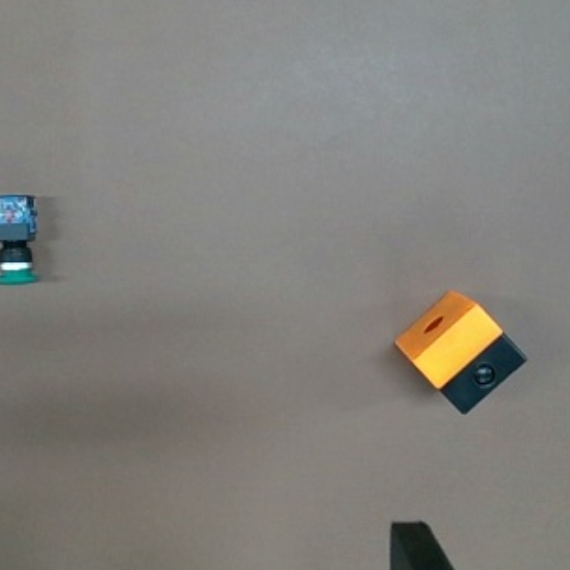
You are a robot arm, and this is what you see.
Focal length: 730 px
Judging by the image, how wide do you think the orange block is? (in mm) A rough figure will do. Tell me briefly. 70 mm or so.
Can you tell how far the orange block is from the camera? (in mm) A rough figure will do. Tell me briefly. Approximately 595 mm.
